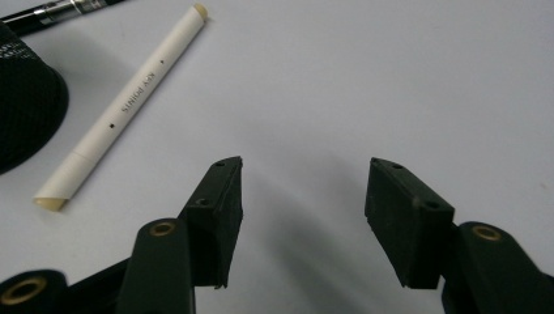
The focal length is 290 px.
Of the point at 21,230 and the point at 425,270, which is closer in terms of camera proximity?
the point at 425,270

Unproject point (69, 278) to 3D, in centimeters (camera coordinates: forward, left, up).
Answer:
(12.4, 9.1, -5.3)

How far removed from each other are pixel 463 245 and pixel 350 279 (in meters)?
0.067

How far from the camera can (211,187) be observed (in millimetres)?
78

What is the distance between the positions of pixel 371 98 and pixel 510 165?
0.075 m

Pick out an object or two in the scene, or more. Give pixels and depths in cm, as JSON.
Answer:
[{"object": "marker", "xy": [127, 98], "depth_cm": 15.3}]

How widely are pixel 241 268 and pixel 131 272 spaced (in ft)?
0.251

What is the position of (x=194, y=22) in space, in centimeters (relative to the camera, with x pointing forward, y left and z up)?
(18.0, 5.3, 8.5)

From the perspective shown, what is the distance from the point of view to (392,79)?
16.7 centimetres

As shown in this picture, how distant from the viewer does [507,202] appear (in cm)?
13.2

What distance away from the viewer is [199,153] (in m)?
0.149

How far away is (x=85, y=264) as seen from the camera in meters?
0.126

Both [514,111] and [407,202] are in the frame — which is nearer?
[407,202]

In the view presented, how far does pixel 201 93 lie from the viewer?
0.167 meters

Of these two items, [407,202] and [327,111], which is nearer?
[407,202]

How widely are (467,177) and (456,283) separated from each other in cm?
9.5

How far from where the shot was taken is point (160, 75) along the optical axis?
6.55 inches

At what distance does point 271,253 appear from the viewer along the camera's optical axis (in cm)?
12.6
